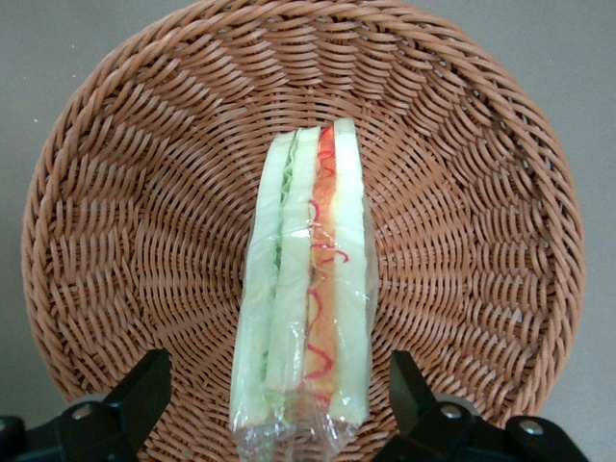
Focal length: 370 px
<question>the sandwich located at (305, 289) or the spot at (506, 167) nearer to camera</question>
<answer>the sandwich located at (305, 289)</answer>
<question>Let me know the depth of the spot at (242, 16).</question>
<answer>17.4 cm</answer>
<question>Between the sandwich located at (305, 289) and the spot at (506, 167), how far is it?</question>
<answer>13.0 cm</answer>
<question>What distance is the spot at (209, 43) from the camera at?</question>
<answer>18.6 cm</answer>
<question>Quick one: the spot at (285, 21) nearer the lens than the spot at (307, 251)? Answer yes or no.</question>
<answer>no</answer>
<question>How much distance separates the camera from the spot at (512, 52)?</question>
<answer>22.7 cm</answer>
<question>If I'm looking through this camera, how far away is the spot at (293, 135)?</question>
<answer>19.8 cm</answer>
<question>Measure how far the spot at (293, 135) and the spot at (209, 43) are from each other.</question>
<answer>6.1 cm</answer>
